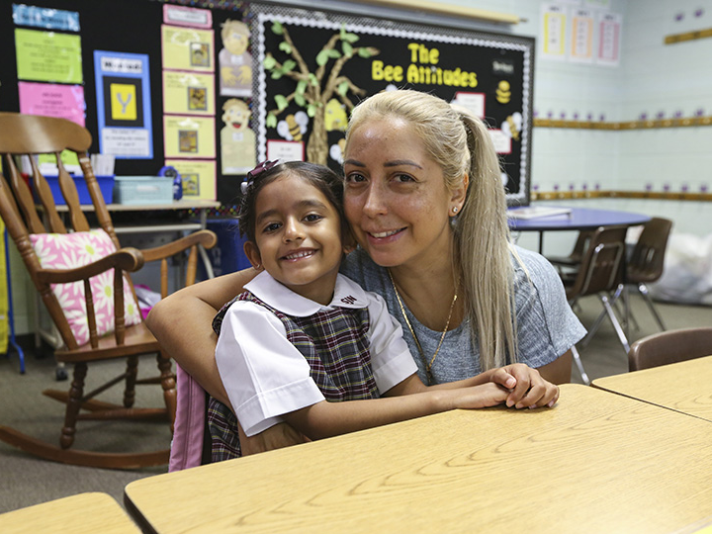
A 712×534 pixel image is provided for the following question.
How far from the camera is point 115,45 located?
3897mm

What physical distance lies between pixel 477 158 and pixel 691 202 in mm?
5145

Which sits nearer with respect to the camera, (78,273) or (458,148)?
(458,148)

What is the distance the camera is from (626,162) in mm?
6265

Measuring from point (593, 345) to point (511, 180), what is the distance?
202 cm

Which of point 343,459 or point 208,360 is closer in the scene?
point 343,459

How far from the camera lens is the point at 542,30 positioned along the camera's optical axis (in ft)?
18.3

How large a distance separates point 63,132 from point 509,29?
12.9ft

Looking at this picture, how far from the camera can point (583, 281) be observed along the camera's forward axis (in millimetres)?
3402

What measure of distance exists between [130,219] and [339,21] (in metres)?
2.01

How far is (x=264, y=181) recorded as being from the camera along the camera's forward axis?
49.8 inches

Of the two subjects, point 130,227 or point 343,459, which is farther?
point 130,227

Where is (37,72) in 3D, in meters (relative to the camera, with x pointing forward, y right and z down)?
(3.69, -1.76, -1.07)

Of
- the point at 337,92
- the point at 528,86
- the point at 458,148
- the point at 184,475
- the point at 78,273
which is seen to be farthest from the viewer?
the point at 528,86

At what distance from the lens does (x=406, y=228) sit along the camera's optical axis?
4.16ft

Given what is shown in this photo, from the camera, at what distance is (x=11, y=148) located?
2493mm

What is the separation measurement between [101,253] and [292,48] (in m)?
2.38

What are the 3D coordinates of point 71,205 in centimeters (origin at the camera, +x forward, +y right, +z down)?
(275, -117, -25)

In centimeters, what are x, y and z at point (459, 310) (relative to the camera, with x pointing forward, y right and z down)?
(139, 22, 9)

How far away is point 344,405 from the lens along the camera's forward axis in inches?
40.5

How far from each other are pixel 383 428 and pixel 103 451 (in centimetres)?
193

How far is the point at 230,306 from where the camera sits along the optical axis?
3.69ft

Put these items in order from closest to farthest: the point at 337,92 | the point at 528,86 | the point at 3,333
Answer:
the point at 3,333 → the point at 337,92 → the point at 528,86
